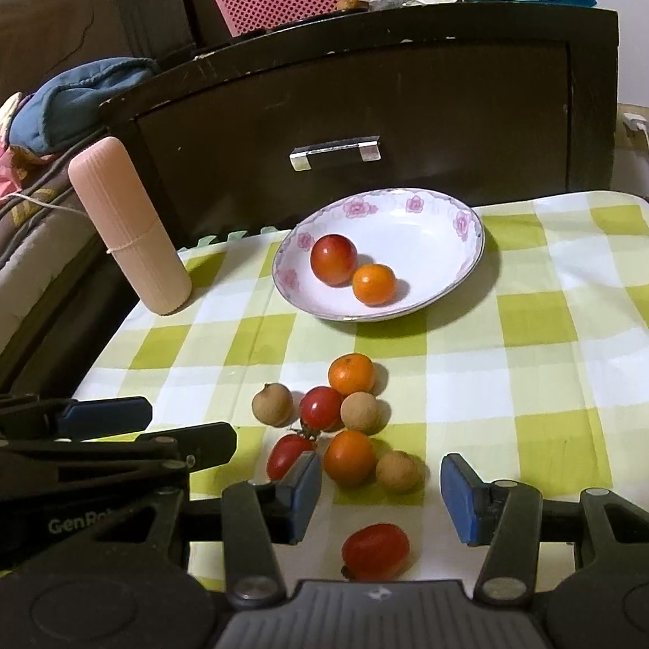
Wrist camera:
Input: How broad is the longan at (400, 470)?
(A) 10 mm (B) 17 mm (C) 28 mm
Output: C
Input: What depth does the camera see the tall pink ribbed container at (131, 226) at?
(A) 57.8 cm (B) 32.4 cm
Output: B
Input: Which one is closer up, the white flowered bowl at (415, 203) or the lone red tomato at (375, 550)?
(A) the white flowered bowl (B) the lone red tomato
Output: B
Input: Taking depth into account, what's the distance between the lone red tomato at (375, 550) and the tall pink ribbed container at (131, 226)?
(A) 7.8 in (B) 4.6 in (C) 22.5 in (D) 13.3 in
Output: D
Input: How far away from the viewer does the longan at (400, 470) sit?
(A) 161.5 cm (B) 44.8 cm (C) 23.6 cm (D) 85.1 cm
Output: C
